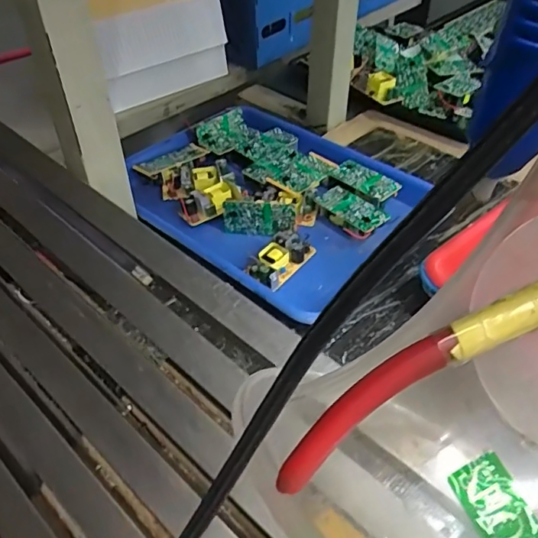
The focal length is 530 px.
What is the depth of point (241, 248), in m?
0.588
